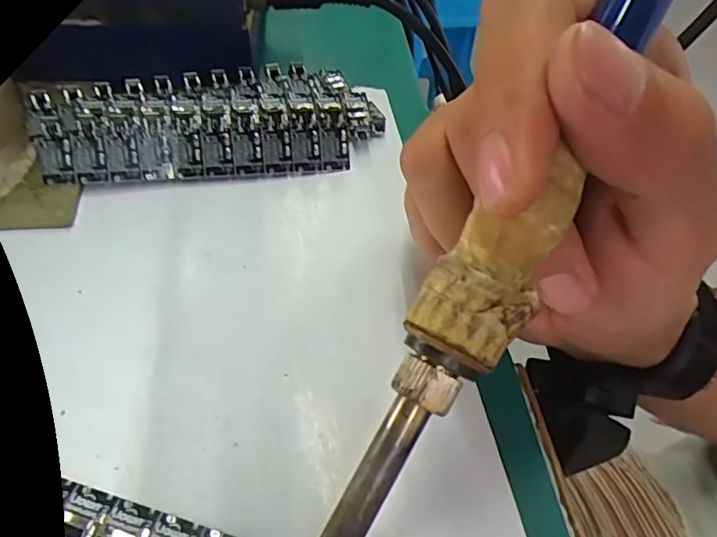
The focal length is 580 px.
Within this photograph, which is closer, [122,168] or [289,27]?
[122,168]

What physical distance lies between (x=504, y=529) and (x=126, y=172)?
16.8cm

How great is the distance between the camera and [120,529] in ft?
0.436

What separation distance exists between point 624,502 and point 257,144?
25.9cm

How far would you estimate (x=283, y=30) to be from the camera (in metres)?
0.266

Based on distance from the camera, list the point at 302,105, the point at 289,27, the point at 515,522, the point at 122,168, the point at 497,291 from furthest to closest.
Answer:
the point at 289,27, the point at 302,105, the point at 122,168, the point at 515,522, the point at 497,291

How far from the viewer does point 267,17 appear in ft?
0.844

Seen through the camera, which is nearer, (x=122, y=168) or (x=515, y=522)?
(x=515, y=522)

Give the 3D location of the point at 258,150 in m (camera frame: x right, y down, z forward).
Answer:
(-0.037, -0.044, 0.218)

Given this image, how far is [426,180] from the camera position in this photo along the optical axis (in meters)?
0.142

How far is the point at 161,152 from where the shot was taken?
0.210 metres

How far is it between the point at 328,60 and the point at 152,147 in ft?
0.364

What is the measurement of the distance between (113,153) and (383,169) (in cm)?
10.0

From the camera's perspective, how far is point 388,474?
11.7cm

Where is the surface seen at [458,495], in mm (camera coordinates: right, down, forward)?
(24, 55, 140)

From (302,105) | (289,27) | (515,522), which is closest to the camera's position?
(515,522)

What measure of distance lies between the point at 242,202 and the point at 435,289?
0.396 ft

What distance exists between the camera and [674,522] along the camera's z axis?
0.977ft

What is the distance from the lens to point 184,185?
0.703ft

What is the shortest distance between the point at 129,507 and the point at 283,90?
0.532 ft

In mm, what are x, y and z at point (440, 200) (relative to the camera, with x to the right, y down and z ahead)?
(20, -17, 143)

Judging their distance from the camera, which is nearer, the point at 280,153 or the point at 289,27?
the point at 280,153

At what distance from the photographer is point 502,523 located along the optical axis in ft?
0.454
